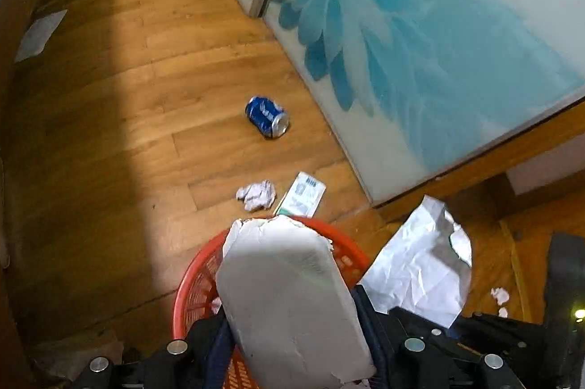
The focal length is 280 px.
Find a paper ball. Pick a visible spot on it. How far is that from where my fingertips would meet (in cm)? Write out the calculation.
Where the fingertips would meet: at (291, 303), depth ≈ 13.1 cm
Paper ball: at (257, 196), depth ≈ 56.7 cm
Ahead = object depth - fingertip depth = 56.7 - 13.1 = 43.6 cm
Right of the fingertips ≈ -7.2 cm
Down from the fingertips ≈ -10.9 cm
Straight-line distance = √(ahead² + right² + down²) = √(43.6² + (-7.2)² + (-10.9)²) = 45.5 cm
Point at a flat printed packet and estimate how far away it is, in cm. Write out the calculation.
Position in the image: (301, 200)
Opposite edges: (287, 191), (317, 208)
Size in the image = √((317 - 287)² + (208 - 191)²) = 34 px
Actual size ≈ 7.9 cm
Distance = focal length · actual size / size in the image = 280 · 7.9 / 34 = 65.1 cm
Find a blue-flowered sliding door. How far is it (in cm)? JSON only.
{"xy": [429, 55], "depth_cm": 36.6}
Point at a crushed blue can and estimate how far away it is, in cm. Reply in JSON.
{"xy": [267, 117], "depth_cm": 59.2}
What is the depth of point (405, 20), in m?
0.36
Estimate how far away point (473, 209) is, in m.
0.86
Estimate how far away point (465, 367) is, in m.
0.07
